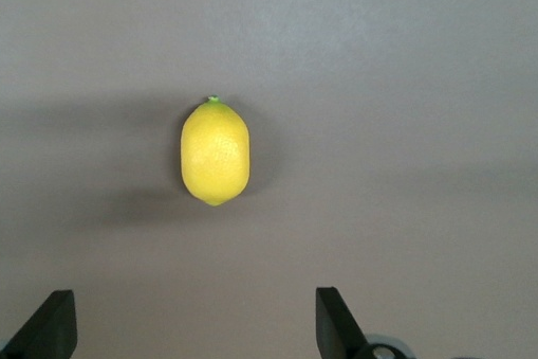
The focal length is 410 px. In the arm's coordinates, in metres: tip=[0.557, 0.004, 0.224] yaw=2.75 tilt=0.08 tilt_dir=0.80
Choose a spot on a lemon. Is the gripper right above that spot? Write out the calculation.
Lemon: pixel (216, 154)
Where the gripper would land: (214, 179)
Offset right in the image ~ 0.002 m
Offset up in the image ~ 0.020 m
Image right, in the arm's axes = (cos(yaw), sin(yaw)) = (cos(2.75), sin(2.75)) = (-0.924, 0.382)
Image up, in the arm's axes = (-sin(yaw), cos(yaw)) = (-0.382, -0.924)
Move = offset right * image right + offset up * image up = 0.002 * (-0.924, 0.382) + 0.020 * (-0.382, -0.924) = (-0.009, -0.018) m
New position = tip + move = (0.557, 0.004) + (-0.009, -0.018) = (0.548, -0.014) m
Distance to move = sqrt((-0.009)**2 + (-0.018)**2) = 0.02012 m
Lined up (within 0.02 m)? 0.02012 >= 0.02, so no
